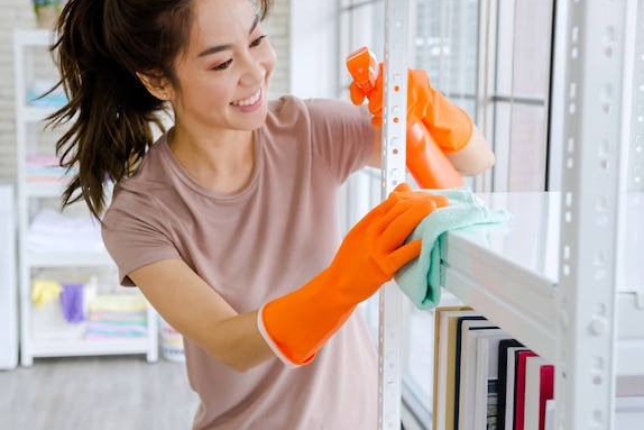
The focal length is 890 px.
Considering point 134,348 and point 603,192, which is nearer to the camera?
point 603,192

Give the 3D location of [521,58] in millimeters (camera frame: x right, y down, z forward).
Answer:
(541, -423, 2415)

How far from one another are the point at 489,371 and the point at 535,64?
1630 mm

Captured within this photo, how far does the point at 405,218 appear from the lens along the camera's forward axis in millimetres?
851

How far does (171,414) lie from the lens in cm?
375

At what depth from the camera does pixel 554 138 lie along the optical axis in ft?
6.51

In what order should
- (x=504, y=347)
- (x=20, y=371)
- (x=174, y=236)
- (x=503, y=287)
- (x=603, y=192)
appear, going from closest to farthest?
(x=603, y=192) < (x=503, y=287) < (x=504, y=347) < (x=174, y=236) < (x=20, y=371)

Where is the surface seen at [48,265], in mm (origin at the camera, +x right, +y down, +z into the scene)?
(-1336, 247, 4381)

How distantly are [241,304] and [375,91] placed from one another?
478 millimetres

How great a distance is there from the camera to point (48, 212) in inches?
185

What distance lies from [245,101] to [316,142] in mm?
229

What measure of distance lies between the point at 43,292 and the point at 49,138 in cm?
95

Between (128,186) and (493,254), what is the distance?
0.96 metres

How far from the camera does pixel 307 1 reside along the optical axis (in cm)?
488

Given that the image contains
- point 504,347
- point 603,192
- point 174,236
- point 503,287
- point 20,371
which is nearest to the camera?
point 603,192

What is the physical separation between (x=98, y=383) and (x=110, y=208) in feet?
9.24

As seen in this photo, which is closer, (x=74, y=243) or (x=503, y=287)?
(x=503, y=287)

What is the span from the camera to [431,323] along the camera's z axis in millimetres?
4026

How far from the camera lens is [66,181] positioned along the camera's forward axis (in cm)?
418

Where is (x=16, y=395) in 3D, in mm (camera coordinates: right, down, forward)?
(-1361, 804, 3989)

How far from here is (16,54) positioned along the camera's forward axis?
14.0ft

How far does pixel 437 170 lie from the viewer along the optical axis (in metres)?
1.30

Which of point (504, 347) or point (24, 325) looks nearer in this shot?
point (504, 347)
